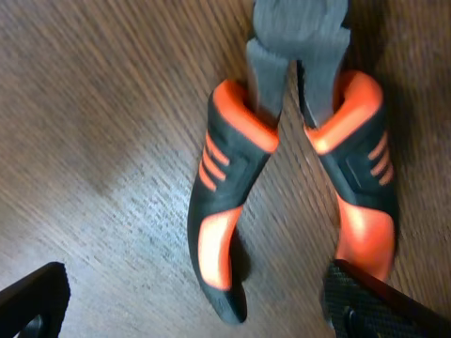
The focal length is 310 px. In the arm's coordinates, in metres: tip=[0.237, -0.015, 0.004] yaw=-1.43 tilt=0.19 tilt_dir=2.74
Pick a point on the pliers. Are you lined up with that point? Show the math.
Pliers: pixel (302, 34)
Spot straight below the gripper: (197, 269)
Gap right in the image ≈ 0.019 m
Gap up in the image ≈ 0.071 m
Image right, in the arm's axes = (cos(yaw), sin(yaw)) = (cos(-1.43), sin(-1.43)) = (0.140, -0.990)
Image up, in the arm's axes = (-sin(yaw), cos(yaw)) = (0.990, 0.140)
Move = gap right * image right + gap up * image up = 0.019 * (0.140, -0.990) + 0.071 * (0.990, 0.140) = (0.073, -0.009) m
Target = tip + move = (0.237, -0.015) + (0.073, -0.009) = (0.310, -0.024) m
Distance to move = sqrt(0.073^2 + (-0.009)^2) = 0.074 m
Lined up (within 0.02 m)? 0.074 >= 0.02, so no
